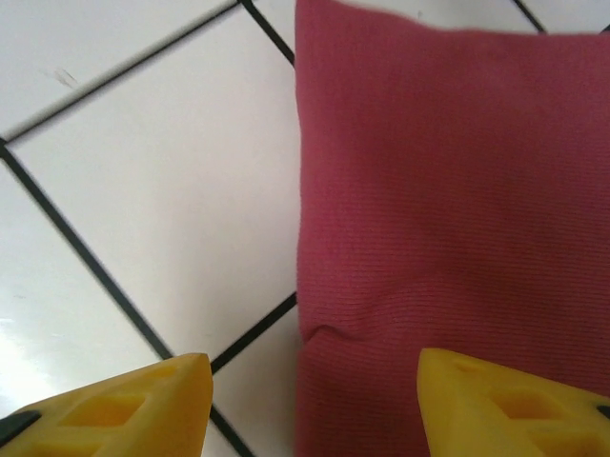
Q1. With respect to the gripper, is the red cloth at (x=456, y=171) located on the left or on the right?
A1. right

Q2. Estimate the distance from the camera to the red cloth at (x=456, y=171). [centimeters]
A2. 13.4

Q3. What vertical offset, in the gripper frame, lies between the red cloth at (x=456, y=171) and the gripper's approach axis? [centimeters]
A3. 3.2 up

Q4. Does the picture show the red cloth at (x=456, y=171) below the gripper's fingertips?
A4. no

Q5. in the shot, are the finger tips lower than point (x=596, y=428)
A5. no

